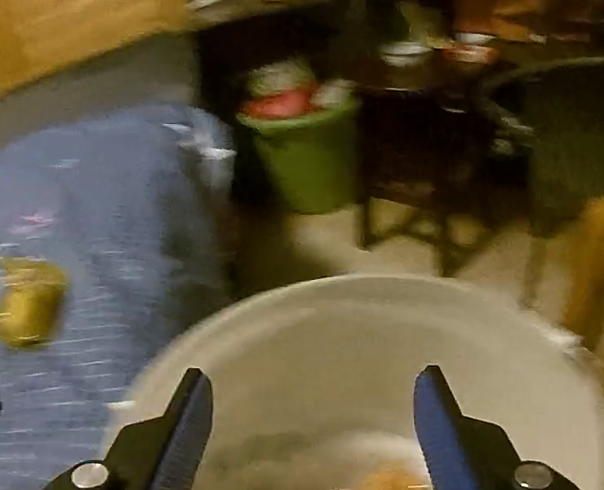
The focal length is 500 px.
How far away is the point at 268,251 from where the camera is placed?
51.86 inches

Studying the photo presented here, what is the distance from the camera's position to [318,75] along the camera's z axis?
1.330m

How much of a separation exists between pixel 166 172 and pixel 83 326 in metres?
0.314

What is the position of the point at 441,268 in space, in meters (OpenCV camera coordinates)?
(0.313, 0.053, 1.102)

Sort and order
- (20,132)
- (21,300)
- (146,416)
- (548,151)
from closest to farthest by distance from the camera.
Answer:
(146,416) → (21,300) → (548,151) → (20,132)

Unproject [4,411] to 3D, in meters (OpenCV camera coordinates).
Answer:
(-0.210, 0.116, 0.295)

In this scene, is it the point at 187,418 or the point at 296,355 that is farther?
the point at 296,355

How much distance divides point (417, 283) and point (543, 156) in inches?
27.64

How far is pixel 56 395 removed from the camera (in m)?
0.301

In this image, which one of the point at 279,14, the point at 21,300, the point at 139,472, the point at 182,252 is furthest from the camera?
the point at 279,14

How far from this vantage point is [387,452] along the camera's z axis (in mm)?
376

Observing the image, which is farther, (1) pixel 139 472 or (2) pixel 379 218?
(2) pixel 379 218

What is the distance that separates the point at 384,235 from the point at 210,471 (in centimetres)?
101.2

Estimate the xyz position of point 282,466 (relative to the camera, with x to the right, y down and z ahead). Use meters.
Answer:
(-0.016, 0.175, 0.369)

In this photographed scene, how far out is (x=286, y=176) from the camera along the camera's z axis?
4.433 feet

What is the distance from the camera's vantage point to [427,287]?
0.292 meters

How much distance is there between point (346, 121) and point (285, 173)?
0.222m

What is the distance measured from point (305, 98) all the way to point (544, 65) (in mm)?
788

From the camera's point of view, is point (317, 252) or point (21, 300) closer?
point (21, 300)

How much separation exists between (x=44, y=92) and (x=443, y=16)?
123.2cm

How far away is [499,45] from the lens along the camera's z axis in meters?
1.079

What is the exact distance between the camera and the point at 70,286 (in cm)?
41.4

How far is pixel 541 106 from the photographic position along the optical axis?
608 millimetres
